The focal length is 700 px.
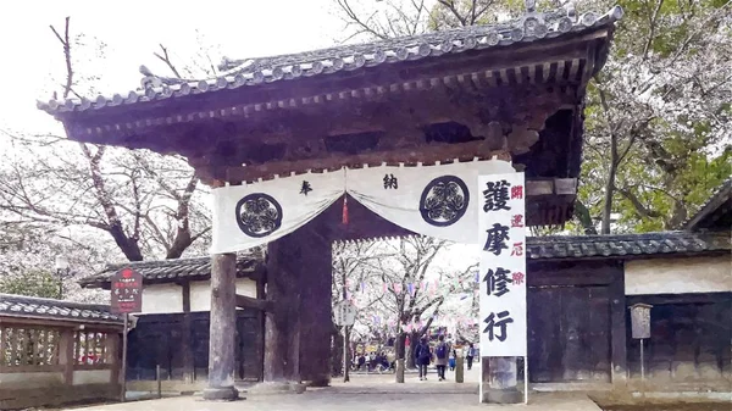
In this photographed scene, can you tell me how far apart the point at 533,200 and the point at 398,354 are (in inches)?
562

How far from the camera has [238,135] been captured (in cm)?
985

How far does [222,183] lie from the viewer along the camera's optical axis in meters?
10.1

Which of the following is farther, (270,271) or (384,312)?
(384,312)

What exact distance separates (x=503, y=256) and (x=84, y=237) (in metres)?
18.6

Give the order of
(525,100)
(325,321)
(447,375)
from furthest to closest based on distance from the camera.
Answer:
(447,375) > (325,321) > (525,100)

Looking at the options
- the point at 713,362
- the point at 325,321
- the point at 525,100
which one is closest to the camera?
the point at 525,100

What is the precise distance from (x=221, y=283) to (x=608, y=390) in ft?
20.5

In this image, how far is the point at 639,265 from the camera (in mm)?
11312

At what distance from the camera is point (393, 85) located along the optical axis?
8312mm

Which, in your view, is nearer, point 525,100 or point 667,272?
point 525,100

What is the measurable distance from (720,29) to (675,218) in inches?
200

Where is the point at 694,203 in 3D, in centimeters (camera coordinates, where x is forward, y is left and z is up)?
(1867, -875, 6)

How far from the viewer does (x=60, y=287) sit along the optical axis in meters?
17.5

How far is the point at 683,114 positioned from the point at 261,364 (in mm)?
12385

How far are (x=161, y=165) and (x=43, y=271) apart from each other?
14.4ft

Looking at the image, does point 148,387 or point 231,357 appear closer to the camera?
point 231,357

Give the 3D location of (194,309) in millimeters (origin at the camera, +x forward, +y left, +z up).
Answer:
(13625, 3329, -2014)

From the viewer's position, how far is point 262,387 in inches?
430

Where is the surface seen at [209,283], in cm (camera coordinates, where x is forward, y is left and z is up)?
(1355, 303, -151)

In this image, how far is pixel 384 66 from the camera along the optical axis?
8023 mm

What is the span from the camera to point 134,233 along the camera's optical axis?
20.4m

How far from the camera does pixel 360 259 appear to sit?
23969mm
